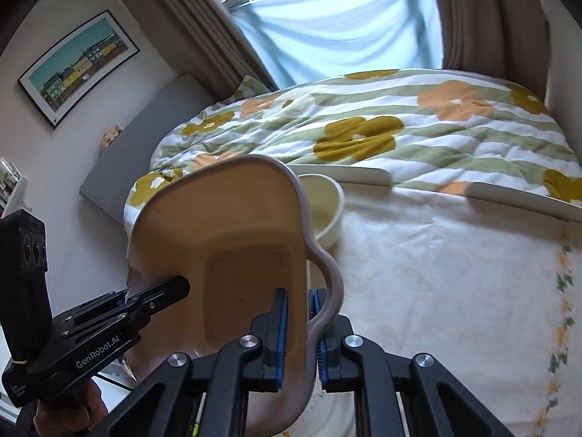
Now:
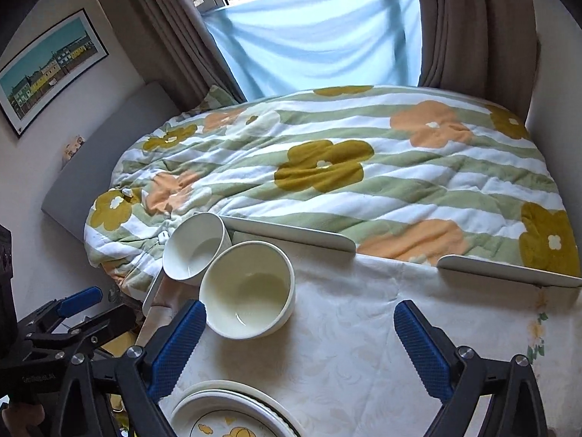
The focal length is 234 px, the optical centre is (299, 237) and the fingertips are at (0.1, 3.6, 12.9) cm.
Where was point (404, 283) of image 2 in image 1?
[437, 209]
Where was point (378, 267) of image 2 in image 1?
[414, 197]
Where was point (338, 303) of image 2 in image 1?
[380, 227]
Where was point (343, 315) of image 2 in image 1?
[386, 237]
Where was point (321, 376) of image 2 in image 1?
[368, 293]
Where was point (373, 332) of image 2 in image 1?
[414, 251]
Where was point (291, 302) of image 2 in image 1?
[336, 224]
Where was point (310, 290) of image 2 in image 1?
[355, 219]
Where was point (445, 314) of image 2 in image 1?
[477, 236]
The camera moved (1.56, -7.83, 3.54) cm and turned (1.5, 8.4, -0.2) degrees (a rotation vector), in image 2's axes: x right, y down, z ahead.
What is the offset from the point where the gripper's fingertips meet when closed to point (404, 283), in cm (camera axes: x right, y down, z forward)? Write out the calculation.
In image 1: (437, 209)
Lens distortion: too large to triangulate
Estimated depth: about 23.9 cm
Right of the camera: about 11.8 cm
Down from the camera: about 5.1 cm
Offset = (right, down, depth) - fingertips = (11.8, 5.1, 23.9) - (0.1, 3.6, 12.9) = (11.7, 1.5, 11.0) cm
Between the fingers? no
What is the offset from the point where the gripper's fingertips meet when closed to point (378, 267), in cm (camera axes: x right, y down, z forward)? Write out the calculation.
In image 1: (414, 197)
Lens distortion: too large to triangulate
Estimated depth: about 25.4 cm
Right of the camera: about 9.1 cm
Down from the camera: about 3.4 cm
Offset = (right, down, depth) - fingertips = (9.1, 3.4, 25.4) - (0.1, 3.6, 12.9) = (9.0, -0.2, 12.5) cm
Between the fingers? no
